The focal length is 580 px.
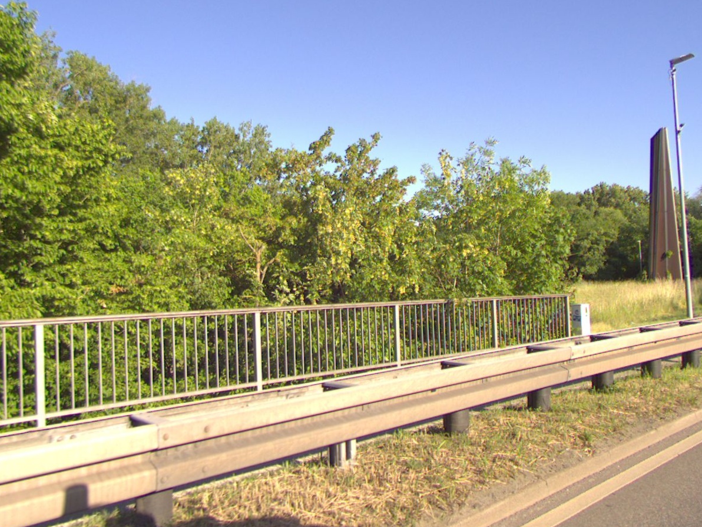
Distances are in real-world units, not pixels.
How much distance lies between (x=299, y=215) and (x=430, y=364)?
7100mm

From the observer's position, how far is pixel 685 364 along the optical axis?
865cm

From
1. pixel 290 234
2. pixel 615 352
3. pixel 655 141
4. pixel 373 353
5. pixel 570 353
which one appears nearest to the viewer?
pixel 570 353

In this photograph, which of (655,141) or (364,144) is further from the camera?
(655,141)

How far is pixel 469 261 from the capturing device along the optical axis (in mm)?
11998

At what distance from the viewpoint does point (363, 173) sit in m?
14.9

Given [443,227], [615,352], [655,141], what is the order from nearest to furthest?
[615,352] → [443,227] → [655,141]

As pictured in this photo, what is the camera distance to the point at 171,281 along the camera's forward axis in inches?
509

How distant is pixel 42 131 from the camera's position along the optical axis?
11.3 metres

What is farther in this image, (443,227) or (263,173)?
(263,173)

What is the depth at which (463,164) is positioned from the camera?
35.2 ft

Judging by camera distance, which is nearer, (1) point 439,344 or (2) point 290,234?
(1) point 439,344

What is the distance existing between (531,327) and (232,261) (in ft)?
25.0

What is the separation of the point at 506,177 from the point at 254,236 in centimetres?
673

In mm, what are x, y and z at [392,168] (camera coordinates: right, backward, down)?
(974, -14342, -2195)

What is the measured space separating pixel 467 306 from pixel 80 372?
696 centimetres

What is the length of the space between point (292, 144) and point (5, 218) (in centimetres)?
744

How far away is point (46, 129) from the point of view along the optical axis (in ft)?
37.1

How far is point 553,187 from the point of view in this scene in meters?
10.9

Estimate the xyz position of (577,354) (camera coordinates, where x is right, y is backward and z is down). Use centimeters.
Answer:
(198, -547, 78)

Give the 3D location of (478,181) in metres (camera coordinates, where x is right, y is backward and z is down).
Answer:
(2.23, -10.74, -1.40)

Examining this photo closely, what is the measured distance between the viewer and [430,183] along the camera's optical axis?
39.9 ft

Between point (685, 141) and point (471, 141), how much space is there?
12.6 meters
